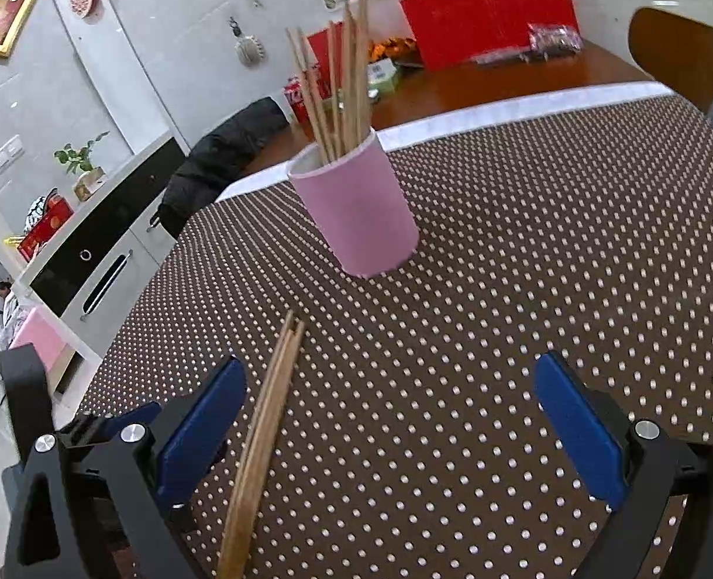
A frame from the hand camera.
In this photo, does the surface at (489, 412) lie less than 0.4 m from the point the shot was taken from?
yes

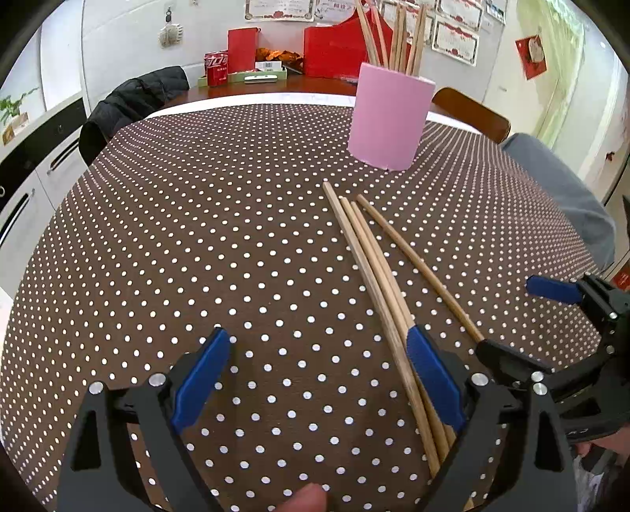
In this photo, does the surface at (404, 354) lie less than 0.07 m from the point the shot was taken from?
no

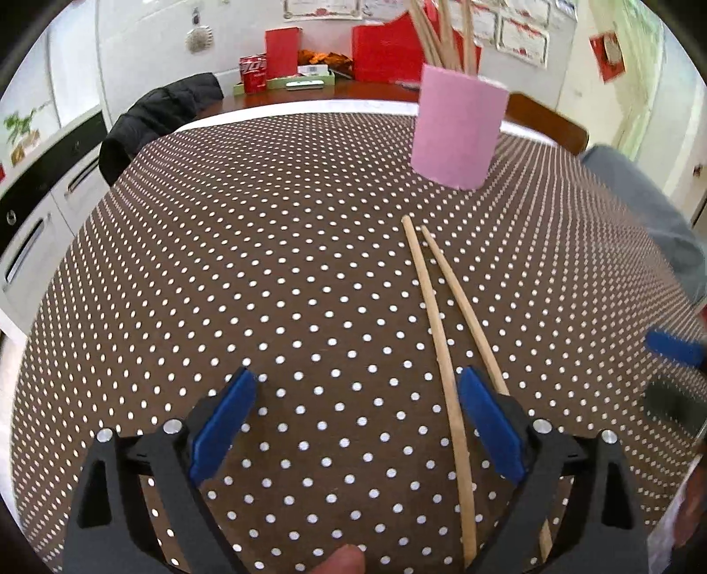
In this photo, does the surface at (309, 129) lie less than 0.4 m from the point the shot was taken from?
yes

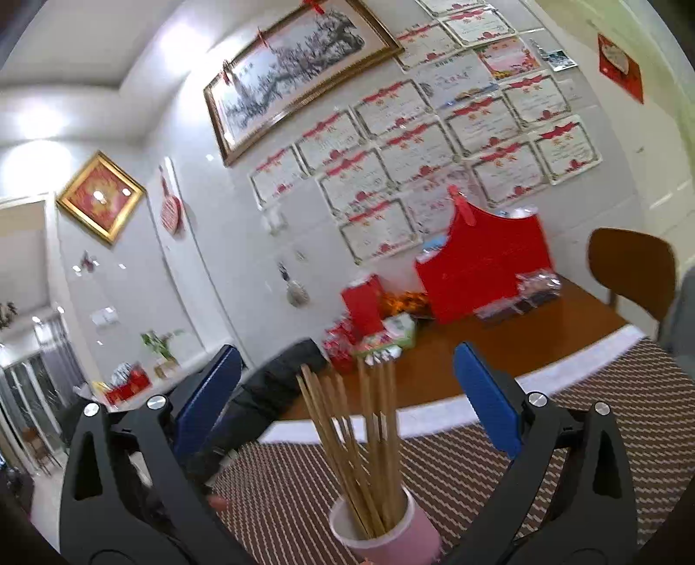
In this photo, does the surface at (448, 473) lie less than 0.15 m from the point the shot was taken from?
no

